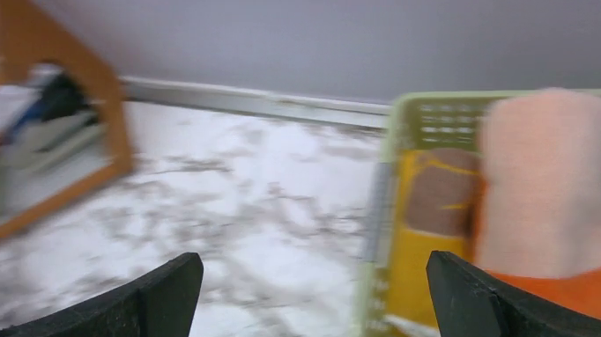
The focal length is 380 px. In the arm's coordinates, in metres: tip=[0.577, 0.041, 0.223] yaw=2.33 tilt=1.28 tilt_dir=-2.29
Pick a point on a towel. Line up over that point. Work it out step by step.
Towel: at (554, 245)
Spot straight below the gripper: (370, 306)
Error right in the image ≈ 0.117 m
Error up in the image ≈ 0.029 m
Image right, in the arm's axes = (cos(yaw), sin(yaw)) = (cos(2.33), sin(2.33)) = (-0.688, 0.725)
Image up, in the arm's axes = (-sin(yaw), cos(yaw)) = (-0.725, -0.688)
Move = error right × image right + error up × image up = 0.117 × (-0.688, 0.725) + 0.029 × (-0.725, -0.688) = (-0.102, 0.065) m
Goal = tip + move = (0.577, 0.041) + (-0.102, 0.065) = (0.475, 0.106) m
Length of the move = √((-0.102)² + 0.065²) = 0.121 m
Lined up before the move (within 0.02 m)? 0.121 ≥ 0.02, so no
